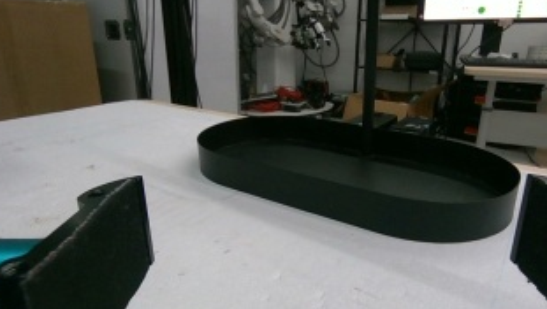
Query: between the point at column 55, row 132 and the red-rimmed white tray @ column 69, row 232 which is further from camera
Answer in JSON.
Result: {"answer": null}
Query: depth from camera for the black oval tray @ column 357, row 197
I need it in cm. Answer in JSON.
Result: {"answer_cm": 26.0}
